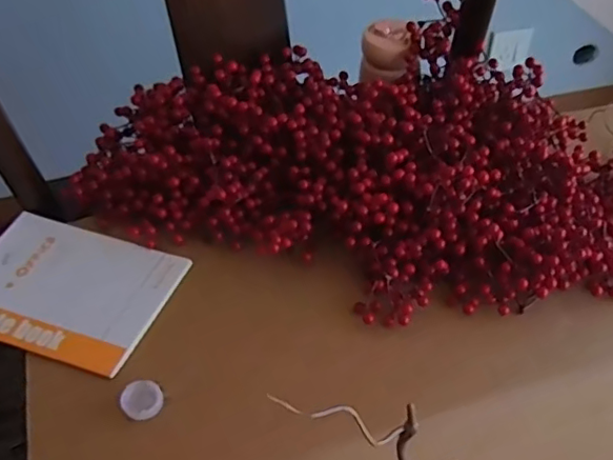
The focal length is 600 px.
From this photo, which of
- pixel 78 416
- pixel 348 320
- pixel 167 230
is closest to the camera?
pixel 78 416

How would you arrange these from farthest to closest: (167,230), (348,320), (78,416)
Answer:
(167,230), (348,320), (78,416)

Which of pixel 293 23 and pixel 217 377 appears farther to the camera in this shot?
pixel 293 23

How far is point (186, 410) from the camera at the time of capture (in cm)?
51.9

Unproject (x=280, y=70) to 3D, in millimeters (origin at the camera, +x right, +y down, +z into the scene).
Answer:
(-25, -169, 677)

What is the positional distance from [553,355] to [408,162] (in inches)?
9.12

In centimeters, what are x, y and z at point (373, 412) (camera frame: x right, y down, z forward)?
(6.2, 16.9, 53.7)

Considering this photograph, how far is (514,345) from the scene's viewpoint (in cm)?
54.8

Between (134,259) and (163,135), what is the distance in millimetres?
135

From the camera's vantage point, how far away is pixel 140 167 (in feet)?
2.077

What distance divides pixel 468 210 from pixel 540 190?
0.314 feet

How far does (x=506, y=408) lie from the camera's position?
0.543m

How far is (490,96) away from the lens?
0.634 metres

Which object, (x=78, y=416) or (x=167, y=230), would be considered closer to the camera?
(x=78, y=416)

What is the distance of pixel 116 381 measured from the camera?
0.533 metres

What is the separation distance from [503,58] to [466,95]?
690mm

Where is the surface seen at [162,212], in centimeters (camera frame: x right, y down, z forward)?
(-14.2, -1.5, 63.0)

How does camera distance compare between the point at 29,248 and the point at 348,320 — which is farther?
the point at 29,248

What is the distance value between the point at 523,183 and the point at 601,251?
0.348ft

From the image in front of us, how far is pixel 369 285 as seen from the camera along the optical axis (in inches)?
22.58

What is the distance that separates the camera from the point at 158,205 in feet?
2.065

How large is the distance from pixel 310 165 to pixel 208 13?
19.1 cm

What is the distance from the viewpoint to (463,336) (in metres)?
0.551
